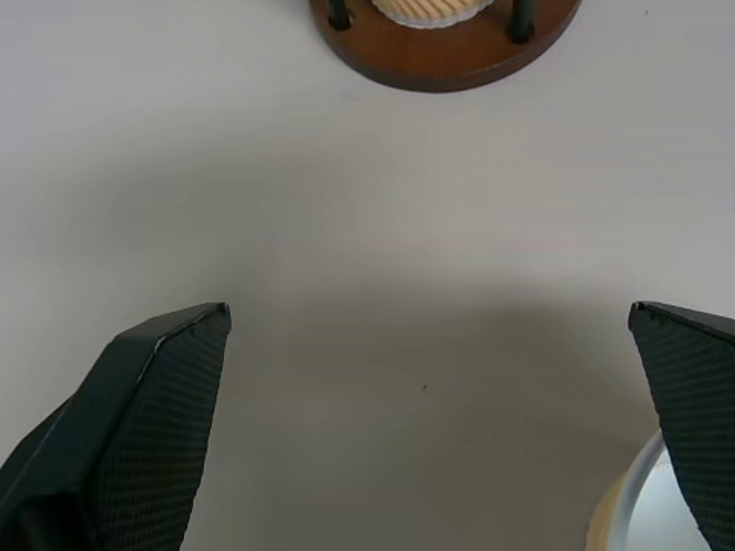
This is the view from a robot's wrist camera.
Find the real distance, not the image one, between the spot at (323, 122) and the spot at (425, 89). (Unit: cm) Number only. 4.0
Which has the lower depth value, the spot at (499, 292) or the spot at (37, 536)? spot at (37, 536)
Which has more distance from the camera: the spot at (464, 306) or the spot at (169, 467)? spot at (464, 306)
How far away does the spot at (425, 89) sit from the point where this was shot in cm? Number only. 22.6
